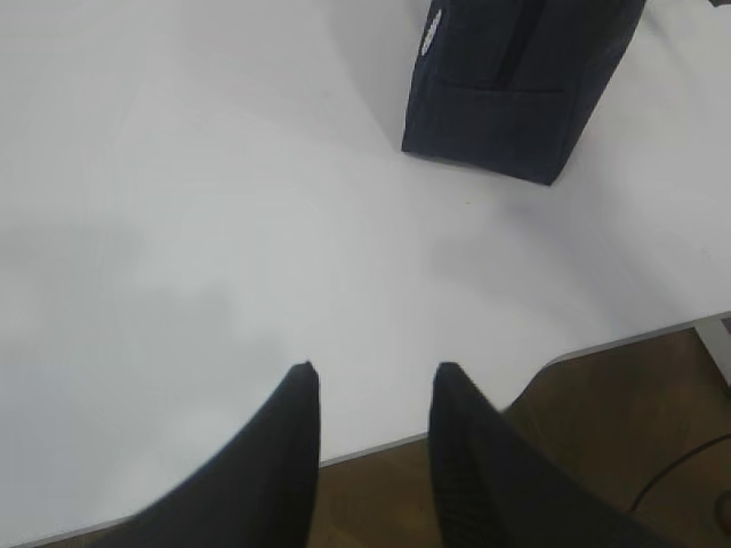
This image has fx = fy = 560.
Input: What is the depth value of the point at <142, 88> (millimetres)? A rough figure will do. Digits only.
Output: 391
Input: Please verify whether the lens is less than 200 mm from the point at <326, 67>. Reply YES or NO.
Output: NO
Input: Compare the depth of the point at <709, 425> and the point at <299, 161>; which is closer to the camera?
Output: point at <299, 161>
